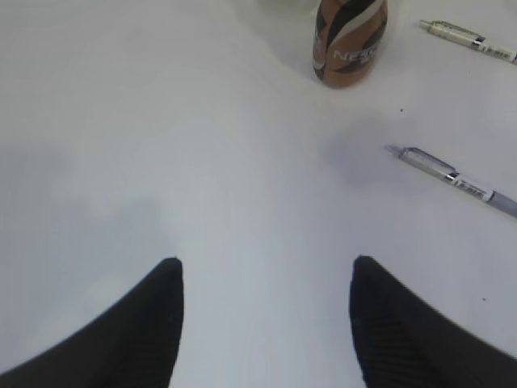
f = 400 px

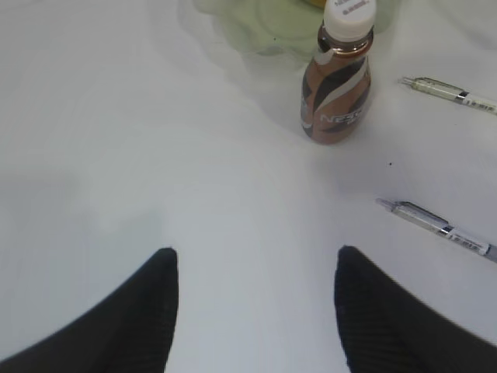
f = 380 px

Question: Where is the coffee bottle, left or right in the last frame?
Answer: Right

